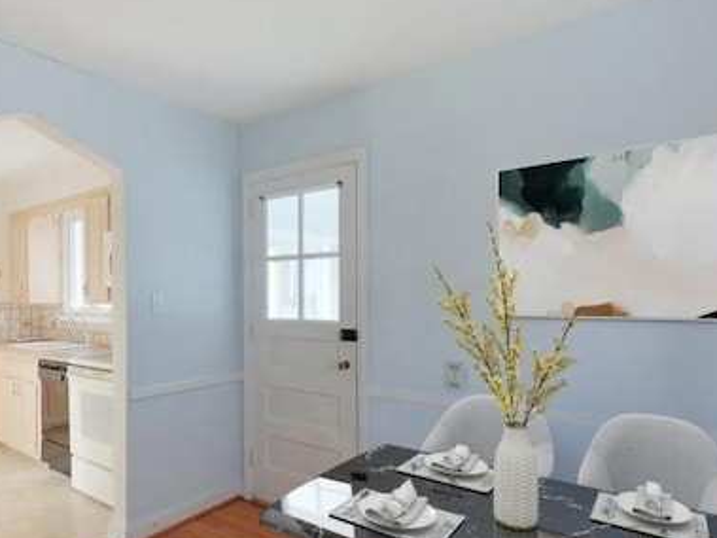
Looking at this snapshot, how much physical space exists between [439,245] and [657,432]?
116cm

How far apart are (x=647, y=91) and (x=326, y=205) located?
1514 mm

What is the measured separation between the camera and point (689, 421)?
7.01 ft

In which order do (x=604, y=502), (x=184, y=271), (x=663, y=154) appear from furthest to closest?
1. (x=184, y=271)
2. (x=663, y=154)
3. (x=604, y=502)

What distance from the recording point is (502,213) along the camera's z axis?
8.14ft

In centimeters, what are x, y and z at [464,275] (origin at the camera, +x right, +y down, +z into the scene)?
(47, 4, 255)

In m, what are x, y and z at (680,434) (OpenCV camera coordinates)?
(1.04, 0.56, 1.90)

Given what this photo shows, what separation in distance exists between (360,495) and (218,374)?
1.82m

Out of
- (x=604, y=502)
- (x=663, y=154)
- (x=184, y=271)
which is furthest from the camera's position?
(x=184, y=271)

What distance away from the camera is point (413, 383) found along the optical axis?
266 centimetres

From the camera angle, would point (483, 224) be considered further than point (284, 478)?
No

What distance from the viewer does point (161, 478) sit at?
8.70ft

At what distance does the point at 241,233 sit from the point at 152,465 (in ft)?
5.05

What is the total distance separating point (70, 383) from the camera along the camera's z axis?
313 centimetres

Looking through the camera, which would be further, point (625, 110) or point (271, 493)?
point (271, 493)

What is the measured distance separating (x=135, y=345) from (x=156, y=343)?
14 centimetres

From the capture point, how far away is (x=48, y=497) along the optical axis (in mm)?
2897

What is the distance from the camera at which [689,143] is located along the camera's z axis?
2.16 m

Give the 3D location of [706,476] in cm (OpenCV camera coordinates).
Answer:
(108, 67, 182)

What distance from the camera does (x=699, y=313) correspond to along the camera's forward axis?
83.5 inches

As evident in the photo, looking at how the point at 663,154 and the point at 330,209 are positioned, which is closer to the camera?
the point at 663,154

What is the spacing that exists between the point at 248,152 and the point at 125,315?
1.37 m

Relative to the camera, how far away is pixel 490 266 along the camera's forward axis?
98.1 inches
